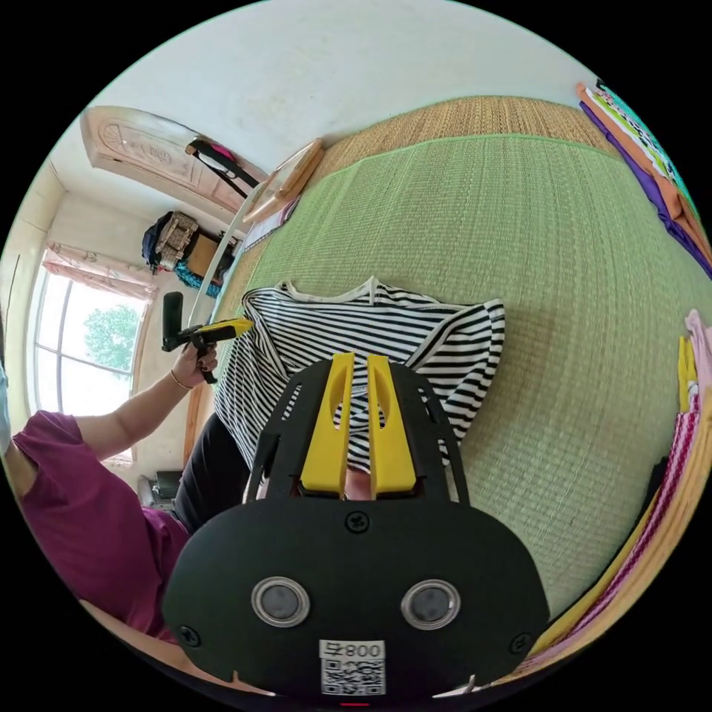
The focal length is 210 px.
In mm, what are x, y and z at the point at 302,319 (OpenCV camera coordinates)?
(-108, -79, 384)

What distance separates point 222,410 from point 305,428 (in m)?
0.571

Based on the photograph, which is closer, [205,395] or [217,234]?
[217,234]

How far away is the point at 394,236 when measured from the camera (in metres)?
0.299

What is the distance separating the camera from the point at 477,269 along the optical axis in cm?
21.2

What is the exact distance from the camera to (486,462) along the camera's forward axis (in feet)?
0.544

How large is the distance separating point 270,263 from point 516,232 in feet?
2.056

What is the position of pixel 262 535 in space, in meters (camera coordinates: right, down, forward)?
(-0.025, 0.045, 0.039)

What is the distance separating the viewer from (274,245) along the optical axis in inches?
23.49

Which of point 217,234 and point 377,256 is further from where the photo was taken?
point 217,234

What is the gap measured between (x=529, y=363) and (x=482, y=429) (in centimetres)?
8.1

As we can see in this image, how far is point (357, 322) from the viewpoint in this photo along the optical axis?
0.983 ft

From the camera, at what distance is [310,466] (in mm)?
64

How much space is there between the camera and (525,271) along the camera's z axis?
0.175 metres

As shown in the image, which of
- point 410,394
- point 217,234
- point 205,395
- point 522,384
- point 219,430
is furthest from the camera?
point 205,395

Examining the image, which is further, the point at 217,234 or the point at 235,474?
the point at 217,234

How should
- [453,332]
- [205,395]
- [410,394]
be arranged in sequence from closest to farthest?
[410,394], [453,332], [205,395]

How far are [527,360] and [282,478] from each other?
0.727ft

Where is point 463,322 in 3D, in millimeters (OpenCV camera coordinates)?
(112, -40, 202)

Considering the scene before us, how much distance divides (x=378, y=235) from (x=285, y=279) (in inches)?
10.87

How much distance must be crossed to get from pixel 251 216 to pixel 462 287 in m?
0.912

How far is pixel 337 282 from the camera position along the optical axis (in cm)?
35.7

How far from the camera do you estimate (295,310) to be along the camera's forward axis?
15.93 inches
